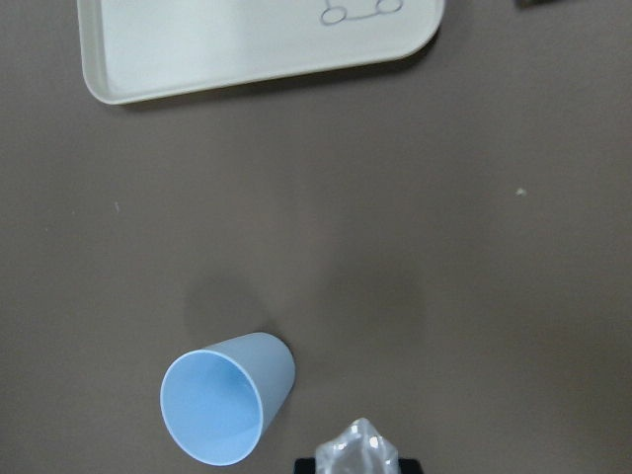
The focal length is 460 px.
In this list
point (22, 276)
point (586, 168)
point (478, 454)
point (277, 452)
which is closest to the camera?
point (586, 168)

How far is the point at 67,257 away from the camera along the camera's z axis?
1.426ft

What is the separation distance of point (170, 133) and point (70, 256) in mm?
159

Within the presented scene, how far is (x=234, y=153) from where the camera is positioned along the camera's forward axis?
370mm

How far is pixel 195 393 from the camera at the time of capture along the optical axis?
0.333m

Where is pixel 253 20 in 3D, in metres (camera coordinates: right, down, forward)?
(-0.050, -0.168, 0.355)

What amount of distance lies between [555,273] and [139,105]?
35.3 centimetres

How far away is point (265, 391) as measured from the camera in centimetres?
29.2

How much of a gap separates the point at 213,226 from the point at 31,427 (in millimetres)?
302

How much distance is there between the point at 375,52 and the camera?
1.064 ft

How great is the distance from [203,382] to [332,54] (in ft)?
0.858

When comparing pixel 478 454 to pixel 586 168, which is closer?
pixel 586 168

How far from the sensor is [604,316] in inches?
11.41

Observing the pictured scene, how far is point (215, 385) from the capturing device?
0.352 meters

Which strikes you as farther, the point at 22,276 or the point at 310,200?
the point at 22,276

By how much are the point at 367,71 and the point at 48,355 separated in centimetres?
40.1

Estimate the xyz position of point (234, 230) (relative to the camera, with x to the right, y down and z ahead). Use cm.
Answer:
(-6.8, -0.4, 37.4)

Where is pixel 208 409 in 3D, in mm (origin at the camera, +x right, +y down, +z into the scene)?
(-80, 128, 337)

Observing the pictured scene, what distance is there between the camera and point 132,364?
41.6 centimetres

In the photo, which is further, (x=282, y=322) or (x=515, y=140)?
(x=282, y=322)

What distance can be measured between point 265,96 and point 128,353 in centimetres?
26.0

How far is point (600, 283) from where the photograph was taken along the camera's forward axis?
0.290m

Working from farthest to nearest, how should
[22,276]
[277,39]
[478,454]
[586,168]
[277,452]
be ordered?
[22,276] → [277,452] → [277,39] → [478,454] → [586,168]
